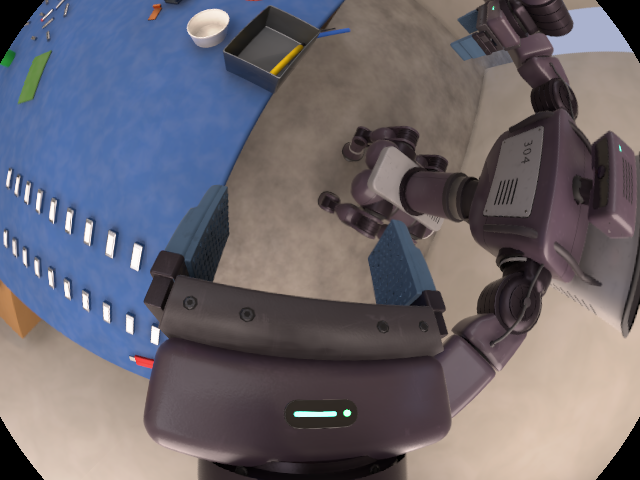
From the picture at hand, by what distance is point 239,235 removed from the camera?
1211 mm

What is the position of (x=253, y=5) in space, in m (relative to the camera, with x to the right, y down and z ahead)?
(-0.175, -0.618, 0.322)

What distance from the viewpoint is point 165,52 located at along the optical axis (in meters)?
0.30

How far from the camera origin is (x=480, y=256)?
1244 millimetres

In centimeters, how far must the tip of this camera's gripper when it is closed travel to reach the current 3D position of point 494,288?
34.0

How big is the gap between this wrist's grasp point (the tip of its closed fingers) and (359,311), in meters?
0.07

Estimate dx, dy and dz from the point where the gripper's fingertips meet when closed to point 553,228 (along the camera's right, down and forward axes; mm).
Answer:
(353, -9, 62)

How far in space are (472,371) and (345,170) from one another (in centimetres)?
124.9

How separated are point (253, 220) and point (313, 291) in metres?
0.62

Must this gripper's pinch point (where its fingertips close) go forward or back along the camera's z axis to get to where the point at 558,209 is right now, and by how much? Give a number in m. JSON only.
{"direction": "forward", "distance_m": 0.059}

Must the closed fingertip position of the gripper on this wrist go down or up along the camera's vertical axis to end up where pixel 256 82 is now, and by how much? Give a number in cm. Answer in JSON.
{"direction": "up", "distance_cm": 34.3}

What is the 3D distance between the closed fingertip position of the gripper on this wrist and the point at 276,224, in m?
1.16

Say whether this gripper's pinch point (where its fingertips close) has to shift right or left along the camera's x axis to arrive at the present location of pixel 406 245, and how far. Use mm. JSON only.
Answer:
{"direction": "right", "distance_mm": 54}

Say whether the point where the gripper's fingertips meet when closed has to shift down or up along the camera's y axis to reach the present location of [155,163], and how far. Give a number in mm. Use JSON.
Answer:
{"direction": "up", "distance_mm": 165}

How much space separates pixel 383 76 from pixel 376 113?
319 millimetres

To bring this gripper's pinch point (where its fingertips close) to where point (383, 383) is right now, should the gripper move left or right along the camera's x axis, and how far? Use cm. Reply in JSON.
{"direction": "right", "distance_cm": 2.6}

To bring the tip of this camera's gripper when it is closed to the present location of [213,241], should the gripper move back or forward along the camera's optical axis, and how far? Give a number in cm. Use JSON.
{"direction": "back", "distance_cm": 3.3}

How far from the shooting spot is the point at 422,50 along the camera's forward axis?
121.5cm

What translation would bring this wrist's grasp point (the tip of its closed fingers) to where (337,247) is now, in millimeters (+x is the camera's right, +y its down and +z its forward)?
(121, 57, 1295)

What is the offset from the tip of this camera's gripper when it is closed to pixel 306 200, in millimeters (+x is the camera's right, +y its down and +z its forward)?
(-72, -224, 1151)
